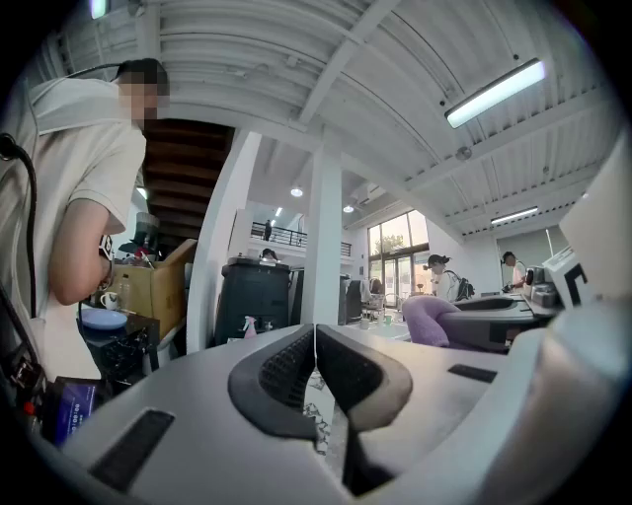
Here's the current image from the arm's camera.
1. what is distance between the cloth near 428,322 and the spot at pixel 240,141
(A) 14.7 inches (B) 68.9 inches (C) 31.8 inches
(B)
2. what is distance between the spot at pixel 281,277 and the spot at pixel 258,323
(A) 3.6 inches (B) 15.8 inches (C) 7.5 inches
(B)
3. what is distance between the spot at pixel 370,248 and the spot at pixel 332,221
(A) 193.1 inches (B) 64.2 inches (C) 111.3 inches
(A)
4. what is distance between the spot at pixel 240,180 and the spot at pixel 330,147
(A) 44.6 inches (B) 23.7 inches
(A)
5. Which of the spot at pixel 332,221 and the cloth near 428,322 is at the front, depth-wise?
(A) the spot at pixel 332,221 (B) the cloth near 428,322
(B)
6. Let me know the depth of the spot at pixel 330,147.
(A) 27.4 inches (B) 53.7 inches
(B)
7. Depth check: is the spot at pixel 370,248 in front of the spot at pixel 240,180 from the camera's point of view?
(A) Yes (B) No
(B)
